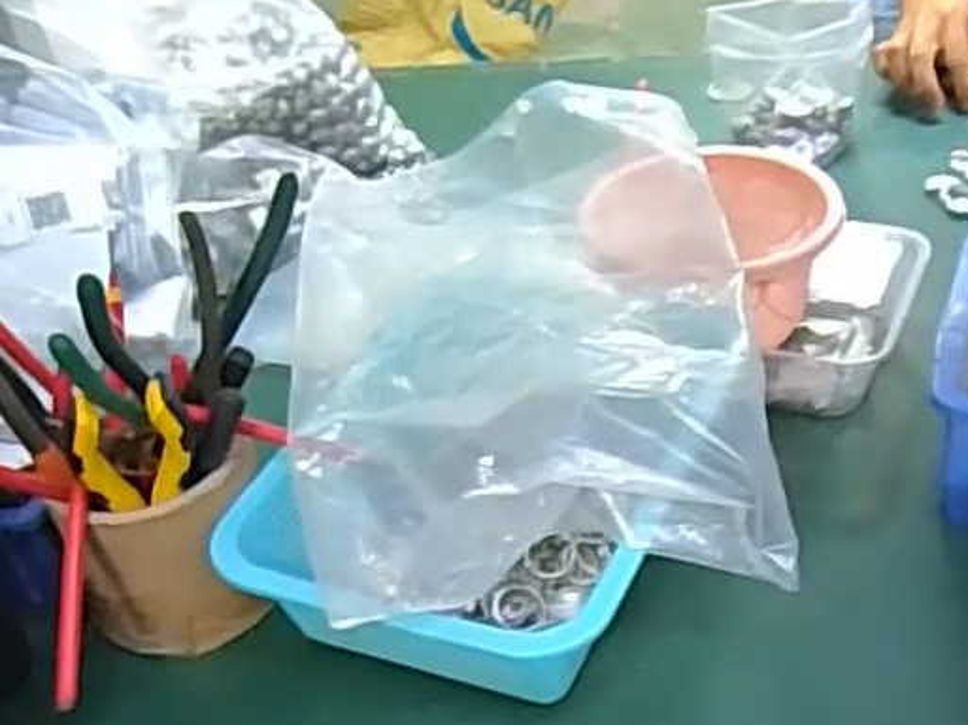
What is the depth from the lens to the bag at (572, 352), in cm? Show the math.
Edges: (317, 192), (796, 586)
Real size across the view ≈ 30.2 cm
Apparent size = √((796 - 317)² + (586 - 192)²) = 620 px
Focal length ≈ 1170 px
Depth = focal length × real size / apparent size = 1170 × 30.2 / 620 = 57.0 cm
